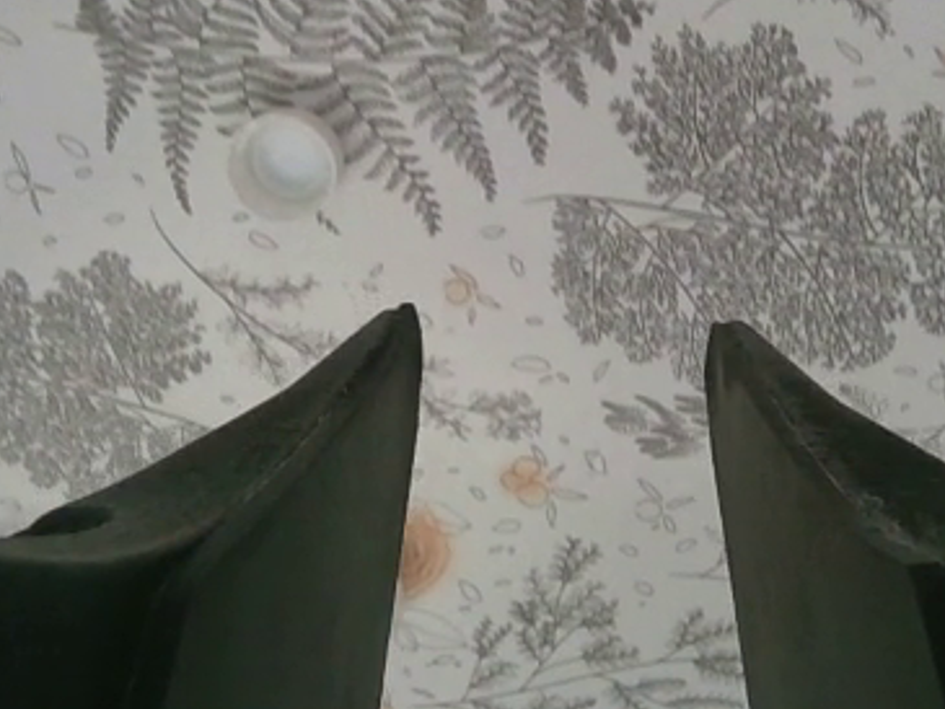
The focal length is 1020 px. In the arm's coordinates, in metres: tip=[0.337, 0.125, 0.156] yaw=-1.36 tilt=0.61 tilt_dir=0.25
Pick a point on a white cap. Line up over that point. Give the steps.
White cap: pixel (286, 161)
Where the gripper would land: (583, 141)
Gap right in the picture ≈ -0.083 m
Gap up in the picture ≈ -0.005 m
Picture right, in the arm's axes = (cos(yaw), sin(yaw)) = (cos(-1.36), sin(-1.36)) = (0.209, -0.978)
Picture up, in the arm's axes = (-sin(yaw), cos(yaw)) = (0.978, 0.209)
Move = gap right × picture right + gap up × picture up = -0.083 × (0.209, -0.978) + (-0.005) × (0.978, 0.209) = (-0.022, 0.080) m
Goal = tip + move = (0.337, 0.125) + (-0.022, 0.080) = (0.315, 0.205) m
Length of the move = √((-0.022)² + 0.080²) = 0.083 m
Lined up already (within 0.02 m)? 0.083 ≥ 0.02, so no
